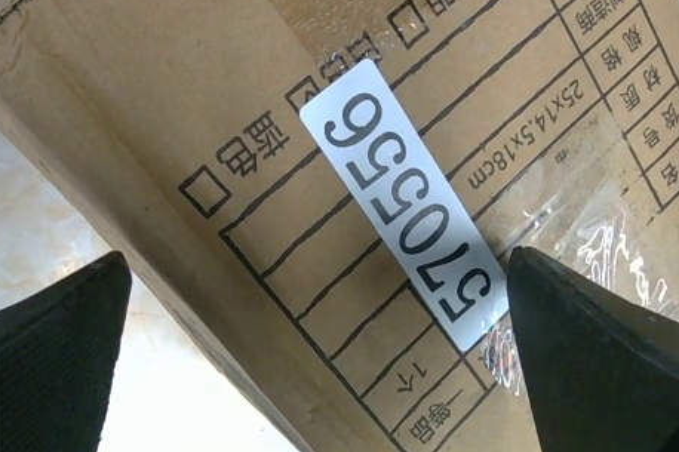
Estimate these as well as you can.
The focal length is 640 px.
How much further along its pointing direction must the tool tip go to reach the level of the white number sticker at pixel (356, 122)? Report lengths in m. 0.014
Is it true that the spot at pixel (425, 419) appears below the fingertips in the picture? Yes
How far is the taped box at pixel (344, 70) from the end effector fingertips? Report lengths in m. 0.046
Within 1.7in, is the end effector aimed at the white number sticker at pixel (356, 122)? Yes
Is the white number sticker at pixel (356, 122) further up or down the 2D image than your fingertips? Up
